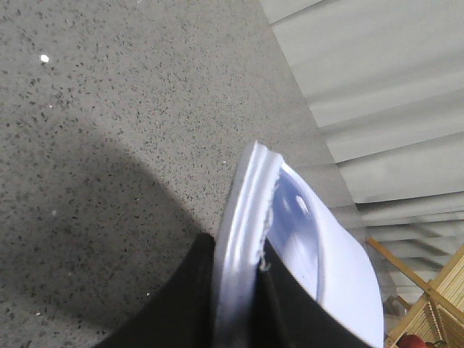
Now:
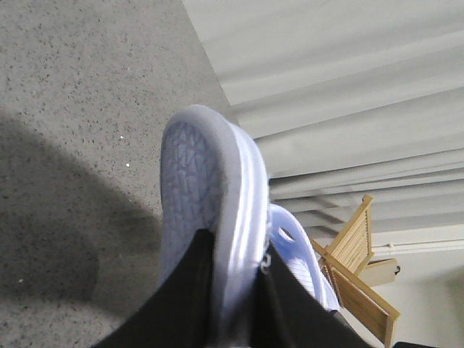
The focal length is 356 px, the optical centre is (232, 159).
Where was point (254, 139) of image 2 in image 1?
[343, 161]
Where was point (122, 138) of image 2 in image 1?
[224, 162]
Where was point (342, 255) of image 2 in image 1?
[449, 291]
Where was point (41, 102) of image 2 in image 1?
[162, 131]
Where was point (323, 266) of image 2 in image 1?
[427, 303]
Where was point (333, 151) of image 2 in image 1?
[434, 174]
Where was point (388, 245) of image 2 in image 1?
out of view
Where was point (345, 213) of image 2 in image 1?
[450, 244]
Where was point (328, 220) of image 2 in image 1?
[429, 251]
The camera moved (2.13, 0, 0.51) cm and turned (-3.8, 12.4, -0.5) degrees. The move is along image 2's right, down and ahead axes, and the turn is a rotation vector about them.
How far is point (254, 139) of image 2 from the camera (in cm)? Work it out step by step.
Same point in image 1: (343, 161)
Lens distortion: small
Corrected for the turn = (343, 161) rotated by (3.8, -12.4, 0.5) degrees = (263, 138)
Shift in x = 263 - 254 = 9 px, too small to triangulate
Estimated depth ≈ 88.0 cm
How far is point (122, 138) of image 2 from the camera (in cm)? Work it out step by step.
Same point in image 1: (224, 162)
Lens distortion: small
Corrected for the turn = (224, 162) rotated by (3.8, -12.4, 0.5) degrees = (145, 138)
Shift in x = 145 - 122 = 23 px
Pixels from centre = 145 - 232 = -87 px
Depth = (focal length * move right - pixels from centre * move ahead) / shift = (356 * 2.13 - (-87) * 0.51) / 23 = (758.28 - (-44.37)) / 23 = 802.65 / 23 = 34.9 cm
